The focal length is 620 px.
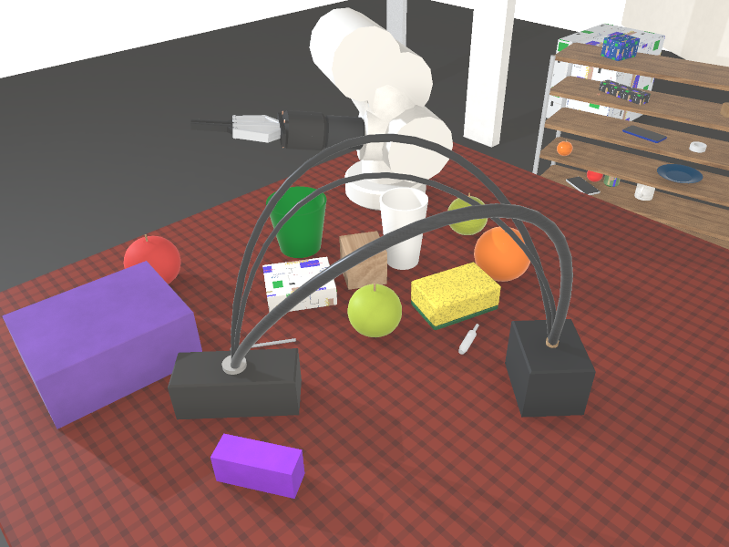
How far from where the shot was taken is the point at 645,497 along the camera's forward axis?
576 millimetres

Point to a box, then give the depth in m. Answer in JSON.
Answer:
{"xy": [294, 277], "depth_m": 0.815}

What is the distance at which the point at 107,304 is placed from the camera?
0.71m

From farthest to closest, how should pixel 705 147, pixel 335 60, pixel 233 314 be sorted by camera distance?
pixel 705 147 > pixel 335 60 > pixel 233 314

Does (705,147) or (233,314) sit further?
(705,147)

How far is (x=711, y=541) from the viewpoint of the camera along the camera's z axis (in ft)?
1.77

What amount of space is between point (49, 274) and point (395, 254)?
48.9cm

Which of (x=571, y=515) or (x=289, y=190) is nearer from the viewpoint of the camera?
(x=571, y=515)

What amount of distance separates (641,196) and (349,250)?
207.4 centimetres

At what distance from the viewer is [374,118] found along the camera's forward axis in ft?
2.98

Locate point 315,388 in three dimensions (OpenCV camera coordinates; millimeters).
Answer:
(-54, 128, 694)

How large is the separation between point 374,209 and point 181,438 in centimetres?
50.1

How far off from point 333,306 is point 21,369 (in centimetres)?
37.6

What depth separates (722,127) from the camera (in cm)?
215.4

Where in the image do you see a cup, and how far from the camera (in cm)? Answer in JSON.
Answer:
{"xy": [397, 219], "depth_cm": 81.9}

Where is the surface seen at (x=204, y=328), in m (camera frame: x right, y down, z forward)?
(-0.200, 0.069, 0.780)

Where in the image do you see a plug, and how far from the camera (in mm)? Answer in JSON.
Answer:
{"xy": [467, 340], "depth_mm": 739}

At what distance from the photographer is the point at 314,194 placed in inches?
21.13

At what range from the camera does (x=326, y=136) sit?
0.91 m

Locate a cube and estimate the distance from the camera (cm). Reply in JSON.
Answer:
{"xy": [367, 268], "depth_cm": 82.5}

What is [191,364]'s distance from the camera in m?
0.66
